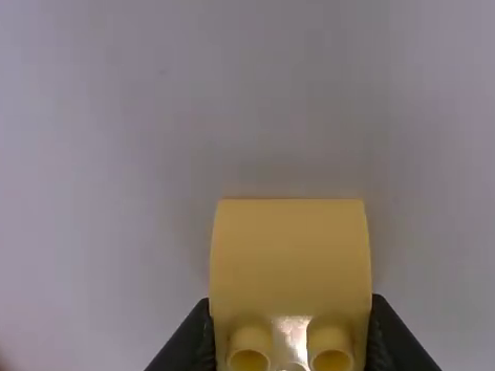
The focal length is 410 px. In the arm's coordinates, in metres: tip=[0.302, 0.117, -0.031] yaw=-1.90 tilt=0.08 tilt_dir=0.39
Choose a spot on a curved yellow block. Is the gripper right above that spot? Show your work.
Curved yellow block: at (289, 260)
Where the gripper would land: (293, 320)
Offset right in the picture ≈ 0.000 m
Offset up in the picture ≈ 0.021 m
Picture right, in the arm's axes = (cos(yaw), sin(yaw)) = (cos(-1.90), sin(-1.90)) = (-0.323, -0.946)
Picture up, in the arm's axes = (-sin(yaw), cos(yaw)) = (0.946, -0.323)
Move = offset right · picture right + offset up · picture up = 0.000 · (-0.323, -0.946) + 0.021 · (0.946, -0.323) = (0.020, -0.007) m
Target = tip + move = (0.302, 0.117) + (0.020, -0.007) = (0.322, 0.110) m
Length of the move = √(0.020² + (-0.007)²) = 0.021 m
Lined up (within 0.02 m)? 0.021 ≥ 0.02, so no
